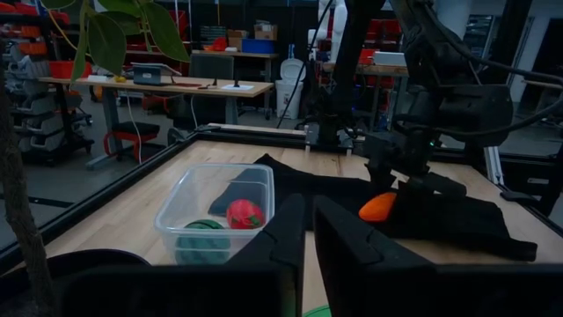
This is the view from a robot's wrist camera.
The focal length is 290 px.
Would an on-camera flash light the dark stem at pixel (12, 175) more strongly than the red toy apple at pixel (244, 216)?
yes
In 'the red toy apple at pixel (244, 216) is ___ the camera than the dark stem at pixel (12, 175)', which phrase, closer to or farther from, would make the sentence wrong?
closer to
